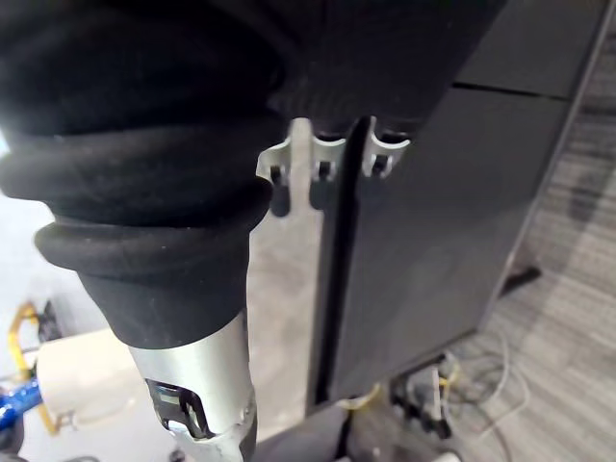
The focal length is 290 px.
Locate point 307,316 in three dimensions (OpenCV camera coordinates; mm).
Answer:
(7, 73, 296)

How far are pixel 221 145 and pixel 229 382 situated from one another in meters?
0.05

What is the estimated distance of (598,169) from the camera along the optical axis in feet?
1.70

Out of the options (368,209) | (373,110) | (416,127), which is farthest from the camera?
(368,209)

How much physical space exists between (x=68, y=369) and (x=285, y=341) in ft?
0.79

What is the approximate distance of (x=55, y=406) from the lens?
11.68 inches

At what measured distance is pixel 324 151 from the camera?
0.444 feet

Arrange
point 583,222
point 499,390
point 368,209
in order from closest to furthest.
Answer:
point 368,209
point 583,222
point 499,390

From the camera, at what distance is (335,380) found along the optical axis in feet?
1.22

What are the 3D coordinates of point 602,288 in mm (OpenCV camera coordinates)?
(572, 83, 547)

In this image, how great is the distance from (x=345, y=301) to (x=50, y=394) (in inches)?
12.63

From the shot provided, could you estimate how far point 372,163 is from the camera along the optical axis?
0.470ft

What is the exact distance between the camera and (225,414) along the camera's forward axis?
7.1cm

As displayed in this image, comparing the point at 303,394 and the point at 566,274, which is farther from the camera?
the point at 566,274

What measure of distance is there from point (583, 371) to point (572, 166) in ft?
1.37

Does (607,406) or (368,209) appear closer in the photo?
(368,209)

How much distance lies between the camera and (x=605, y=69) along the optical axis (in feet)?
1.57

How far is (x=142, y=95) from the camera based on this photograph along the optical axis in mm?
39

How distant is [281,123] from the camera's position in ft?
0.20

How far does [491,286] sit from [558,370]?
0.35m

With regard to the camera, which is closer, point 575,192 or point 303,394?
point 303,394

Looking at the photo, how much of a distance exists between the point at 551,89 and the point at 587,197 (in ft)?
1.04

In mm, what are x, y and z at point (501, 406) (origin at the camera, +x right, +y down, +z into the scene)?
(530, 429, 770)
